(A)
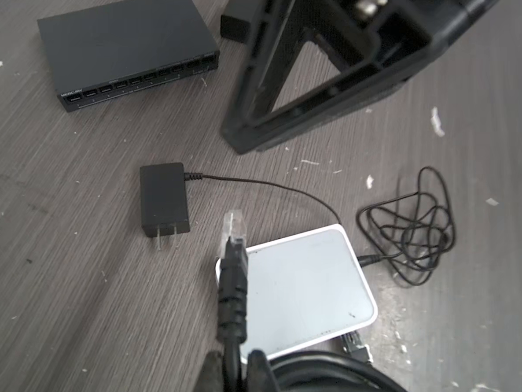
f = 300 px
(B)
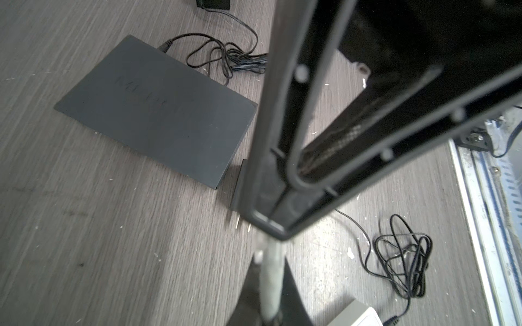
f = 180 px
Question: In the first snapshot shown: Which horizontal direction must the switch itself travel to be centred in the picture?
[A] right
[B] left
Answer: A

